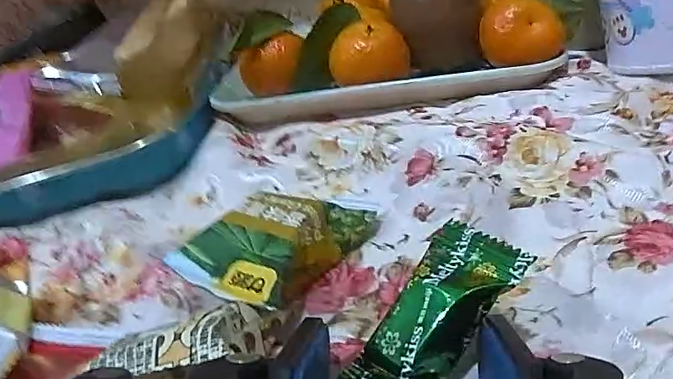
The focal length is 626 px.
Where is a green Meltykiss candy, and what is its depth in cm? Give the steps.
Pixel: (438, 330)
Edge pixels: (393, 303), (465, 348)
Size in the image = sqrt((465 - 393)^2 + (348 - 303)^2) = 85 px
Physical size ≈ 2.0 cm
Depth = focal length * physical size / size in the image = 626 * 2.0 / 85 = 14.7 cm
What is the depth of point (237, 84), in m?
0.340
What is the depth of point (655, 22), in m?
0.282
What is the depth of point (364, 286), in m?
0.203
